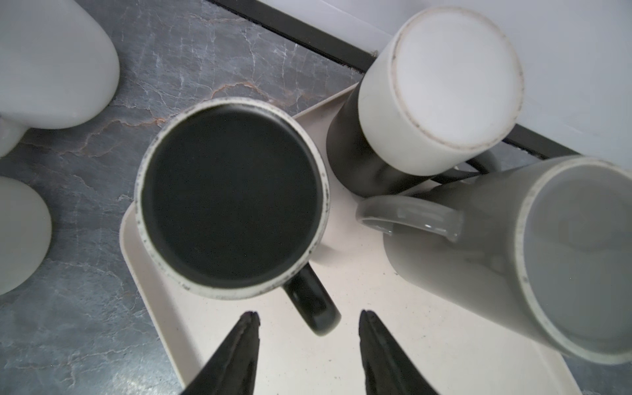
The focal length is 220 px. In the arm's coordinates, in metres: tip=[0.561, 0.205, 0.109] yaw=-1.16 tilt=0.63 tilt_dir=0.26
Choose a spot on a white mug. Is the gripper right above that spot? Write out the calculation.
White mug: pixel (58, 52)
Going straight down, the gripper lands at: (305, 321)
Gap right in the image ≈ -0.152 m
Gap up in the image ≈ 0.142 m
Image right, in the arm's axes = (cos(yaw), sin(yaw)) = (cos(-1.16), sin(-1.16)) = (0.399, -0.917)
Image up, in the arm's axes = (-sin(yaw), cos(yaw)) = (0.917, 0.399)
Move = gap right * image right + gap up * image up = -0.152 * (0.399, -0.917) + 0.142 * (0.917, 0.399) = (0.070, 0.196) m
New position = tip + move = (0.561, 0.205) + (0.070, 0.196) = (0.631, 0.401) m
Distance to move = sqrt(0.070^2 + 0.196^2) = 0.208 m
Lined up (within 0.02 m)? 0.208 >= 0.02, so no
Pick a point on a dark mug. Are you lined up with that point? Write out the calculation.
Dark mug: pixel (433, 104)
Going straight down, the gripper lands at: (305, 321)
Gap right in the image ≈ 0.057 m
Gap up in the image ≈ 0.088 m
Image right, in the arm's axes = (cos(yaw), sin(yaw)) = (cos(-1.16), sin(-1.16)) = (0.399, -0.917)
Image up, in the arm's axes = (-sin(yaw), cos(yaw)) = (0.917, 0.399)
Move = gap right * image right + gap up * image up = 0.057 * (0.399, -0.917) + 0.088 * (0.917, 0.399) = (0.103, -0.017) m
New position = tip + move = (0.561, 0.205) + (0.103, -0.017) = (0.664, 0.188) m
Distance to move = sqrt(0.103^2 + (-0.017)^2) = 0.104 m
Lined up (within 0.02 m)? 0.104 >= 0.02, so no
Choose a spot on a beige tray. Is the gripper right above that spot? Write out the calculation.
Beige tray: pixel (470, 357)
Going straight down, the gripper lands at: (305, 321)
Gap right in the image ≈ 0.153 m
Gap up in the image ≈ -0.065 m
Image right, in the arm's axes = (cos(yaw), sin(yaw)) = (cos(-1.16), sin(-1.16)) = (0.399, -0.917)
Image up, in the arm's axes = (-sin(yaw), cos(yaw)) = (0.917, 0.399)
Move = gap right * image right + gap up * image up = 0.153 * (0.399, -0.917) + (-0.065) * (0.917, 0.399) = (0.001, -0.166) m
New position = tip + move = (0.561, 0.205) + (0.001, -0.166) = (0.562, 0.039) m
Distance to move = sqrt(0.001^2 + (-0.166)^2) = 0.166 m
Lined up (within 0.02 m)? 0.166 >= 0.02, so no
